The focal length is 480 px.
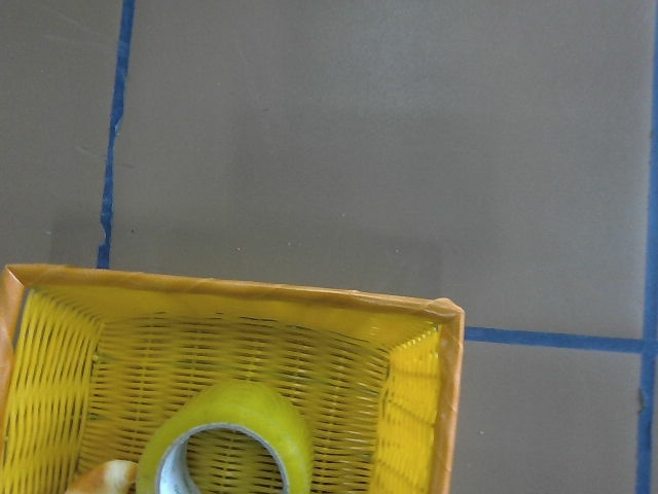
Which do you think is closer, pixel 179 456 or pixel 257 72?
pixel 179 456

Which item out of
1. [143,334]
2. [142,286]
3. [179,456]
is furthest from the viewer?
[143,334]

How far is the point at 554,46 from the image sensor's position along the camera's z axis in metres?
0.35

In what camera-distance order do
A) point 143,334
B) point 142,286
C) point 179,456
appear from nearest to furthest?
point 142,286 → point 179,456 → point 143,334

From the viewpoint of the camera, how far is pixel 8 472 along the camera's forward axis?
0.969ft

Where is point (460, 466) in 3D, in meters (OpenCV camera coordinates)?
(0.093, 0.158, 0.340)

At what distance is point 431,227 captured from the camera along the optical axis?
0.35 metres

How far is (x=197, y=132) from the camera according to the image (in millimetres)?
366

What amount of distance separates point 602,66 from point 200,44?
304mm

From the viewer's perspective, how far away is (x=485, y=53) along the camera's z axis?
35.6cm

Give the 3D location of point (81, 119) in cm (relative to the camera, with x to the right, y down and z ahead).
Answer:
(-19.5, -9.9, 37.3)

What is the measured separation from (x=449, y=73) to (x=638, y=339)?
9.31 inches

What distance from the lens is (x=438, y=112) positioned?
1.168 feet

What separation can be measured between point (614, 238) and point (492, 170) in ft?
0.33

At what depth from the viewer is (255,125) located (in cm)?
36.4

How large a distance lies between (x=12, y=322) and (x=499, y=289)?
32.6cm

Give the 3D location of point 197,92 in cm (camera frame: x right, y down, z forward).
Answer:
(-10.2, -11.9, 36.8)

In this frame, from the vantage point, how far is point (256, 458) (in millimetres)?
342

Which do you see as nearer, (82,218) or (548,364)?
(548,364)

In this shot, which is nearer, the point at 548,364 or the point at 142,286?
the point at 142,286

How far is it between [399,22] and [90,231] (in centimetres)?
28.6

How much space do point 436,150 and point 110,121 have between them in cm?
25.3

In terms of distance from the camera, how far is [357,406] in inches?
13.39
